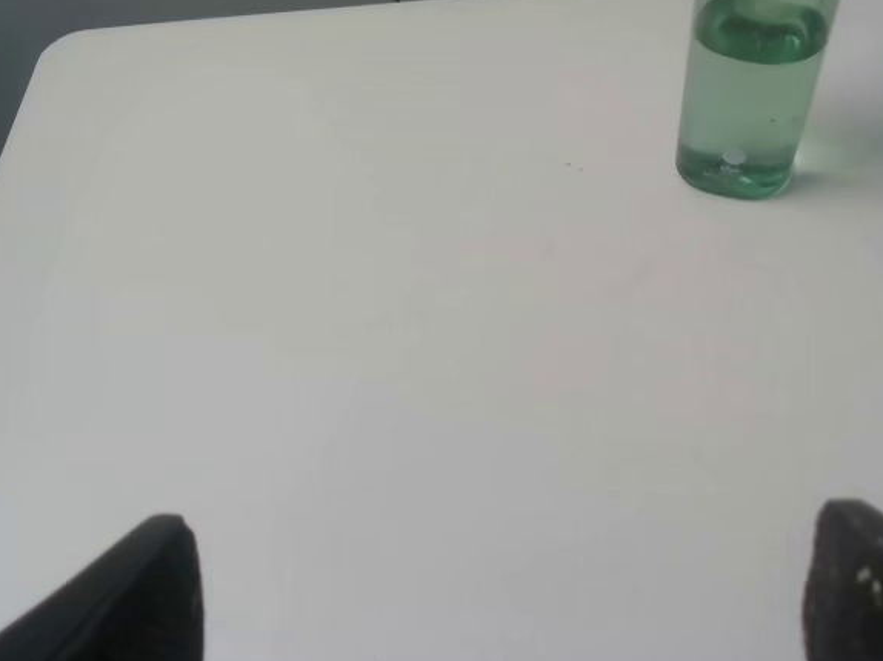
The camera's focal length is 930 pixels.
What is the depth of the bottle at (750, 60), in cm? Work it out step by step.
Actual size ≈ 6.6 cm
Edge pixels: (689, 47), (818, 75)
Apparent size = √((818 − 689)² + (75 − 47)²) = 132 px
Distance from the camera = focal length × actual size ÷ apparent size = 930 × 6.6 ÷ 132 = 46.5 cm
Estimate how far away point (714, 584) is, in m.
0.392
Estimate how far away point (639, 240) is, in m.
0.513
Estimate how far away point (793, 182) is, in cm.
53.8
